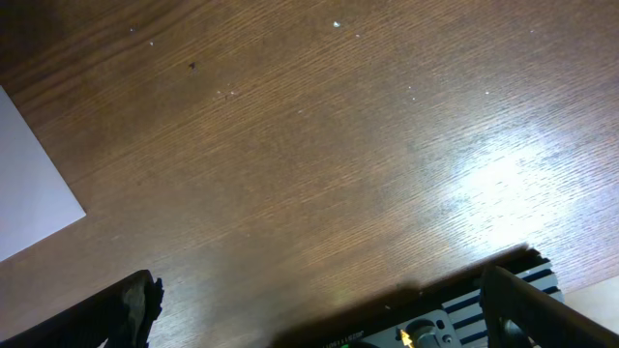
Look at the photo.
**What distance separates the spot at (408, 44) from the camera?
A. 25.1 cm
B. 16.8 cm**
A

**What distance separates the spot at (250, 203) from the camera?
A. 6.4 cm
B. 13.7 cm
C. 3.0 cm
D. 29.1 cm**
D

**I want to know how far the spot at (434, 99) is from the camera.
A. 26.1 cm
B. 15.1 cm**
A

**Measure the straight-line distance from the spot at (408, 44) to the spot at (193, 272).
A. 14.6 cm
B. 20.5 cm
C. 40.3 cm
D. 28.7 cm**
D

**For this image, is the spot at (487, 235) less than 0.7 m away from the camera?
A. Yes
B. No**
A

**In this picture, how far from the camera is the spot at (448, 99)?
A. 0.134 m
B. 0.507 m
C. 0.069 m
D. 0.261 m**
D

